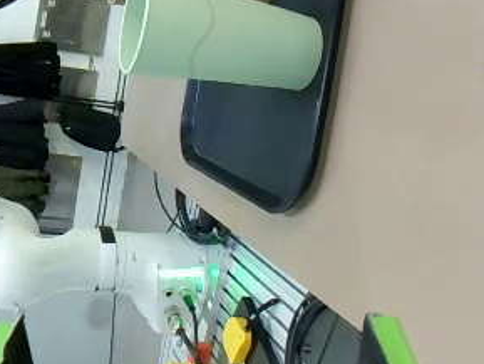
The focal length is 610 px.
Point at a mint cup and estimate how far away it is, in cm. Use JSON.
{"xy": [186, 29], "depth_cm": 45.3}
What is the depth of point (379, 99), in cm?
42.4
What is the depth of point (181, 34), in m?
0.453
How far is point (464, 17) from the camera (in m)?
0.344
